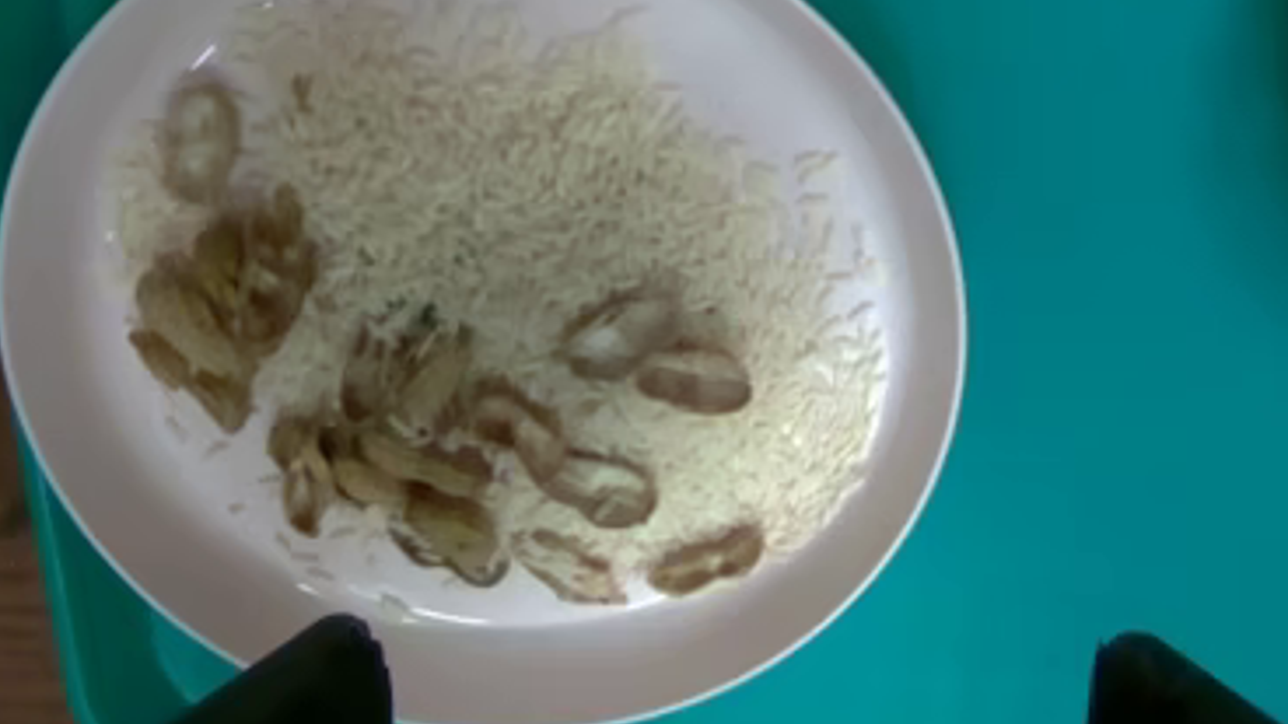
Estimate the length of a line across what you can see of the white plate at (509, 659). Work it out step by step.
Actual size ~ 18.3 cm
Edge pixels: (30, 134), (935, 471)
Size in pixels = sqrt((935 - 30)**2 + (471 - 134)**2) = 966 px
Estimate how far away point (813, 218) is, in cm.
23.1
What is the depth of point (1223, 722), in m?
0.075
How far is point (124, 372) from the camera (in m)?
0.231
